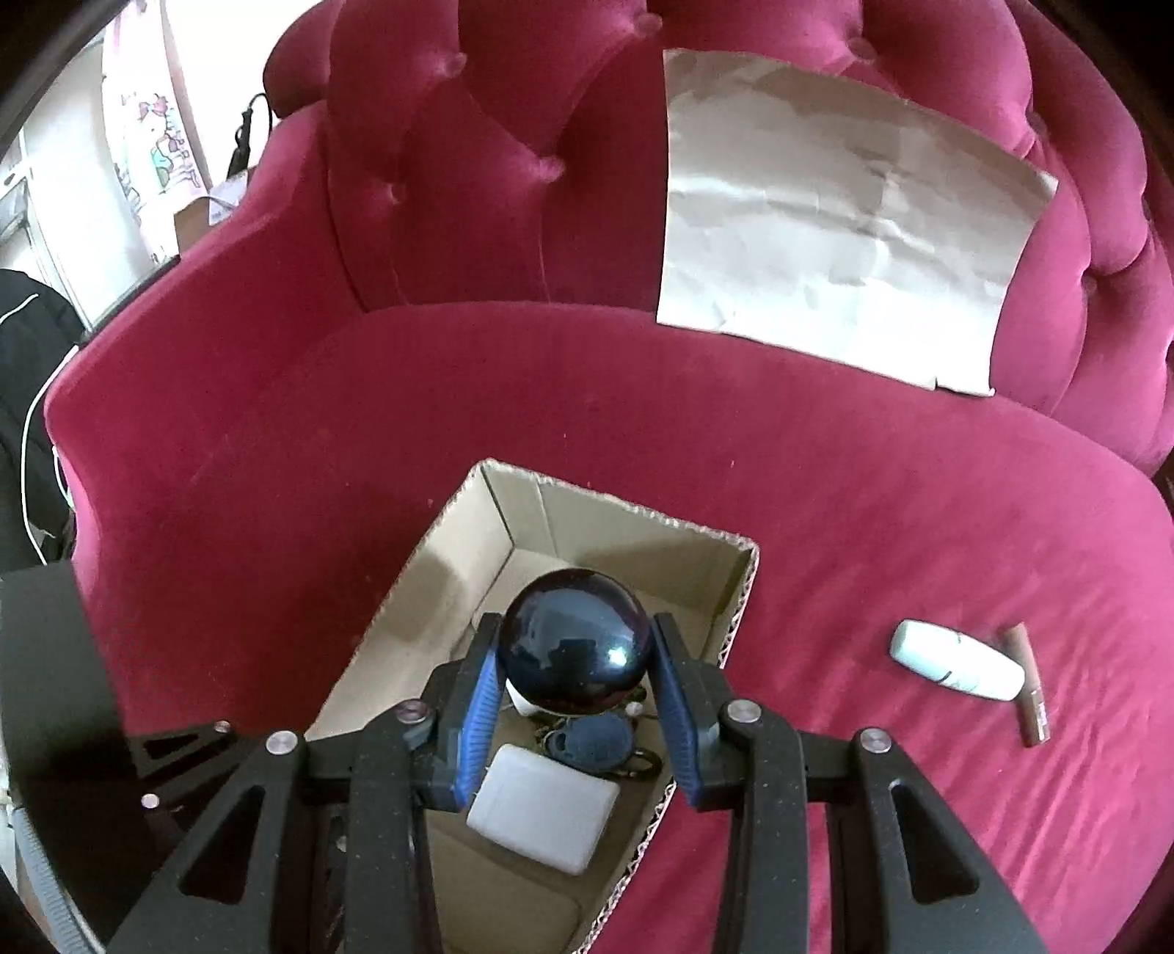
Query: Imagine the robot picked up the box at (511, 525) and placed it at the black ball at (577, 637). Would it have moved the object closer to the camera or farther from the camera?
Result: Closer.
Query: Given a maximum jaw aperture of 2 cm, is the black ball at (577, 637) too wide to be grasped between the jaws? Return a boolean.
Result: True
